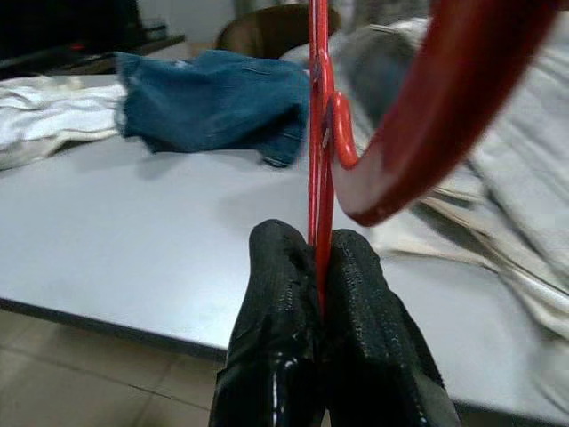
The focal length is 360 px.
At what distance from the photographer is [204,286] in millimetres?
280

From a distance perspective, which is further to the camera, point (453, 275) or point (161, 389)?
point (161, 389)

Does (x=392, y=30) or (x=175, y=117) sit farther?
(x=175, y=117)

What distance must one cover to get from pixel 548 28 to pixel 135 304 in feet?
0.924

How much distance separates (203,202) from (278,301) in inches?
13.13

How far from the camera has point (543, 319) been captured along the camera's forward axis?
0.221 metres

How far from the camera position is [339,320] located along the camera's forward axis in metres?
0.064

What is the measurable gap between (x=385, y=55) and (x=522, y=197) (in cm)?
16.6

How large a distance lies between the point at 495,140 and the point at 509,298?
11.6cm

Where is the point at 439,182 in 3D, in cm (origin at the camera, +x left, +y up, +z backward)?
(-2.7, 0.5, -6.2)

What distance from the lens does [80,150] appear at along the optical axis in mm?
528

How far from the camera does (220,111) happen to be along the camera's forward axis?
0.495 meters

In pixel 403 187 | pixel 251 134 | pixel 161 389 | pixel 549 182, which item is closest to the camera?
pixel 403 187

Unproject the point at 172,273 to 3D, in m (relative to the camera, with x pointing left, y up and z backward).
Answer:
(0.093, -0.052, -0.295)

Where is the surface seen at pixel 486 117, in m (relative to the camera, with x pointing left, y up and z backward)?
(-0.032, 0.014, -0.056)

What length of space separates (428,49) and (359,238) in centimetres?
4.2

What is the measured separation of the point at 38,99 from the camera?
1.800 feet

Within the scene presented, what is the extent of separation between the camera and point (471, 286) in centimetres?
25.3

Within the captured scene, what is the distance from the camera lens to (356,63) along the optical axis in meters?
0.335

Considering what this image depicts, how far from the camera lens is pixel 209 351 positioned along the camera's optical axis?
0.241 meters

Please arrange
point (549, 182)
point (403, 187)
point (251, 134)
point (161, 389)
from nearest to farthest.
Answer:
point (403, 187) → point (549, 182) → point (251, 134) → point (161, 389)

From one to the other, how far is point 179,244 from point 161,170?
0.163 metres

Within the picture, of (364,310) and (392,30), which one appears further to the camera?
(392,30)
